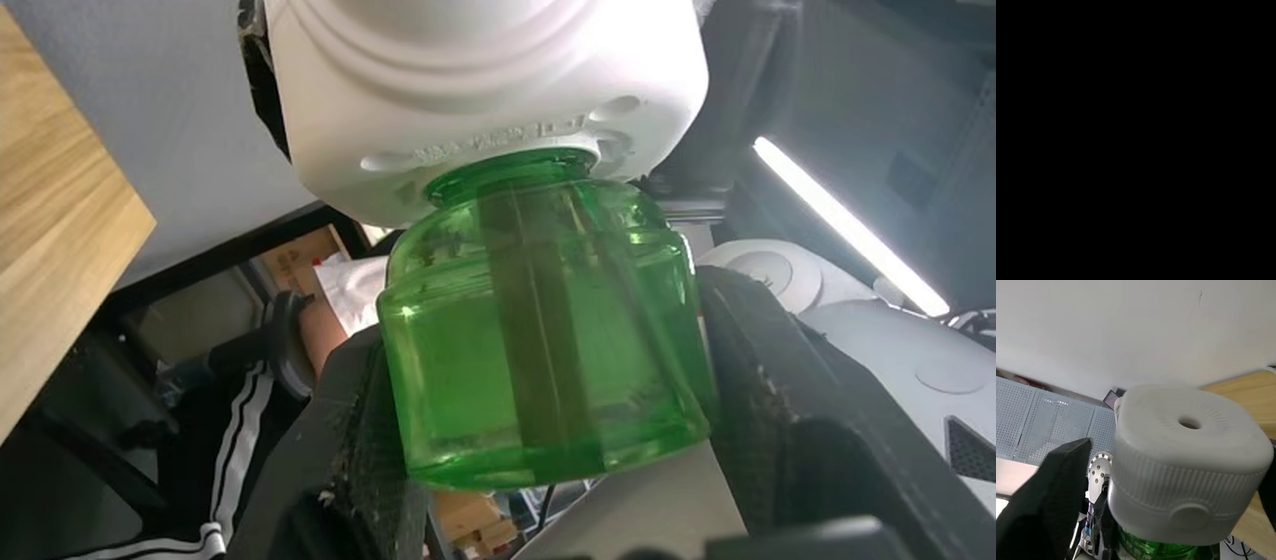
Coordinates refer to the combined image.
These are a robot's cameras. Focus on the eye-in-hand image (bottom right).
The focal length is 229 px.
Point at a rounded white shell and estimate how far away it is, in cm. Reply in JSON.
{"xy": [1190, 454], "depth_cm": 6.6}
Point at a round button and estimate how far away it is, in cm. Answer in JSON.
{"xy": [1186, 517], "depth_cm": 7.3}
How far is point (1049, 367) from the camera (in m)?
0.89
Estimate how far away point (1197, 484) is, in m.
0.07
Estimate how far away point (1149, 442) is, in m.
0.07
